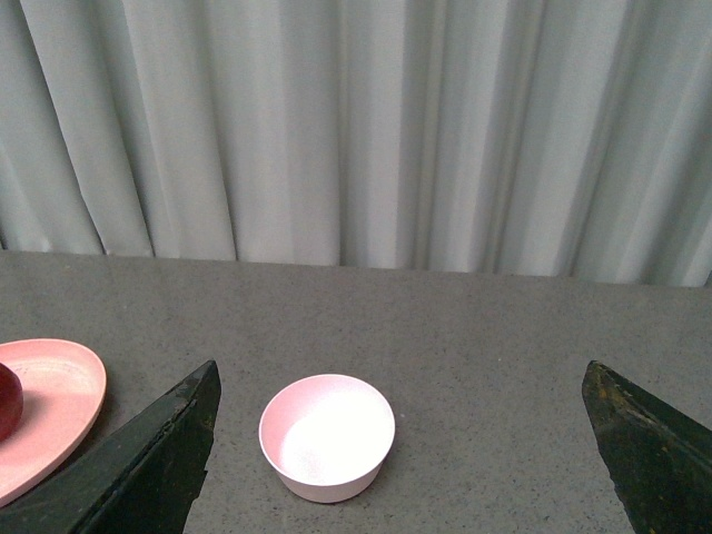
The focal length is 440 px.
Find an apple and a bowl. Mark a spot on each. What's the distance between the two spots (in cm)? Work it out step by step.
Apple: at (7, 402), depth ≈ 42.1 cm
Bowl: at (328, 437), depth ≈ 43.6 cm
Gap across the image ≈ 31.0 cm
Depth gap = 43.6 - 42.1 = 1.5 cm
Distance = √(gap across the image² + depth gap²) = √(31.0² + 1.5²) = 31.0 cm
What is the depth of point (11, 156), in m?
0.659
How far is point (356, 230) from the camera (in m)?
0.732
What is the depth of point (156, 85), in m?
0.583
